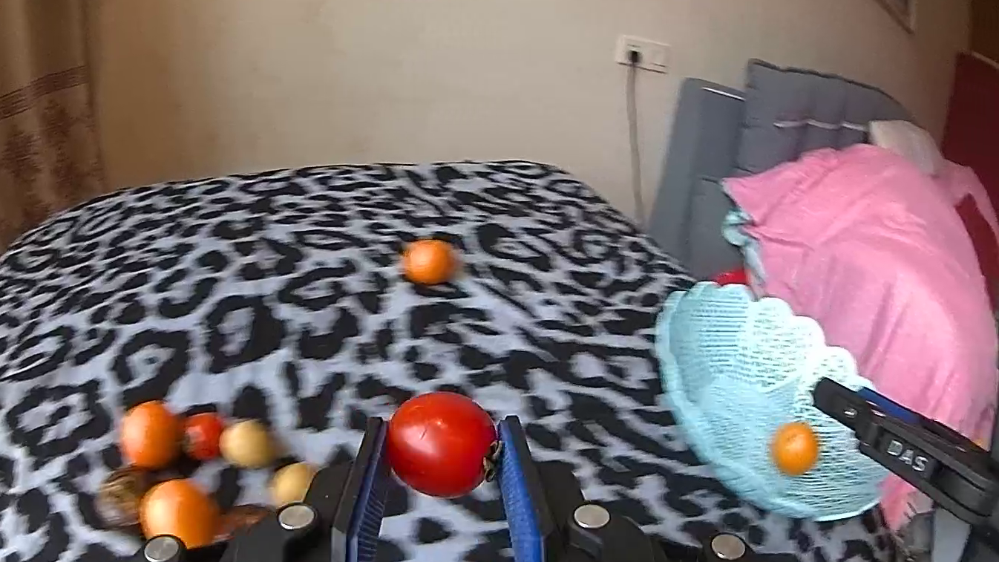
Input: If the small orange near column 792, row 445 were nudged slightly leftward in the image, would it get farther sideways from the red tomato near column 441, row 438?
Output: no
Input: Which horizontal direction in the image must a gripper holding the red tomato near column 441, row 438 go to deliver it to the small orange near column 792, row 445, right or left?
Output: right
